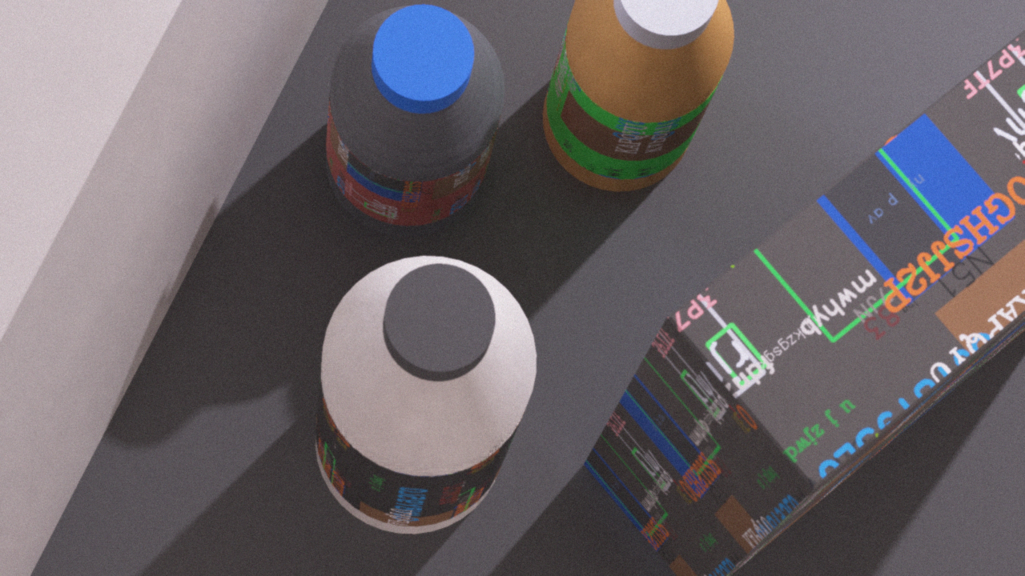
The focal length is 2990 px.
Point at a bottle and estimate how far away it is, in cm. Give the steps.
Pixel: (421, 392)
Edge pixels: (322, 355), (515, 432)
Size in the image = sqrt((515 - 322)^2 + (432 - 355)^2) = 208 px
Real size ≈ 5.9 cm
Depth = focal length * real size / size in the image = 2990 * 5.9 / 208 = 84.8 cm
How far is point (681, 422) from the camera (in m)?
0.832
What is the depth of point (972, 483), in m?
0.985
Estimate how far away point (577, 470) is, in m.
0.976
